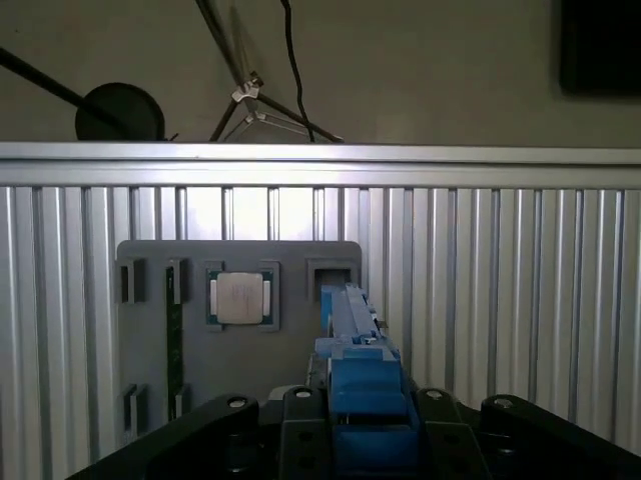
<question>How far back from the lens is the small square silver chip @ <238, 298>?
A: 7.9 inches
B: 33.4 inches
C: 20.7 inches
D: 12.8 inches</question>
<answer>D</answer>
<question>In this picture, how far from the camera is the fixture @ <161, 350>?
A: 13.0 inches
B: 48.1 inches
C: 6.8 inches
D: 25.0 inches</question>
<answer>A</answer>
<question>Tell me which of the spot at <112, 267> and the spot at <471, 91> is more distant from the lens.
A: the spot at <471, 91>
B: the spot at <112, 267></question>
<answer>A</answer>
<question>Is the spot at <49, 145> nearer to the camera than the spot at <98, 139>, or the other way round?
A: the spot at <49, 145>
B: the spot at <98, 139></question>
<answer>A</answer>
